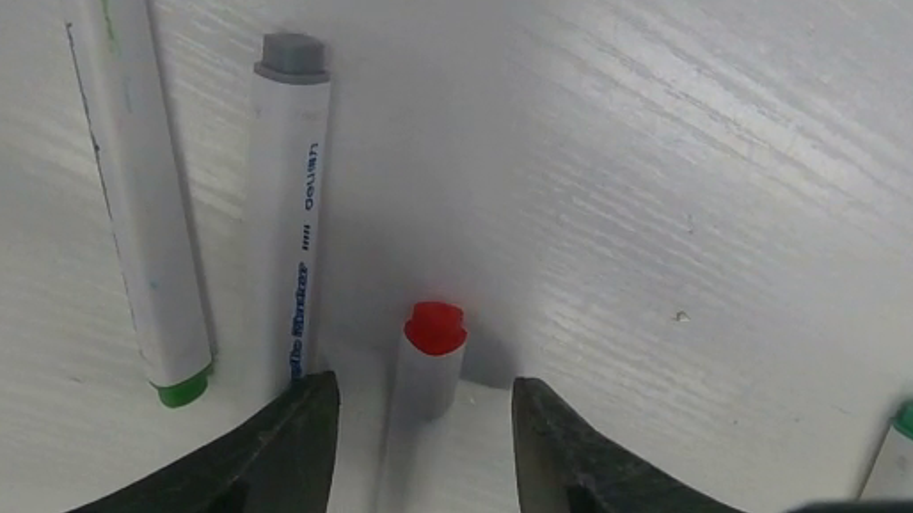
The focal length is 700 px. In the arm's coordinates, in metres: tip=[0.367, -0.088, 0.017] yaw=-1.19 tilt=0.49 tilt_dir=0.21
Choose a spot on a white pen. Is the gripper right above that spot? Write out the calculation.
White pen: at (432, 347)
Going straight down, the gripper lands at: (423, 389)
Offset right in the picture ≈ 0.001 m
Offset up in the picture ≈ 0.014 m
Picture right, in the arm's axes = (cos(yaw), sin(yaw)) = (cos(-1.19), sin(-1.19)) = (0.372, -0.928)
Picture up, in the arm's axes = (-sin(yaw), cos(yaw)) = (0.928, 0.372)
Move = offset right × picture right + offset up × picture up = 0.001 × (0.372, -0.928) + 0.014 × (0.928, 0.372) = (0.013, 0.004) m
New position = tip + move = (0.367, -0.088) + (0.013, 0.004) = (0.380, -0.084) m
Length of the move = √(0.013² + 0.004²) = 0.014 m
Lined up (within 0.02 m)? 0.014 < 0.02, so yes
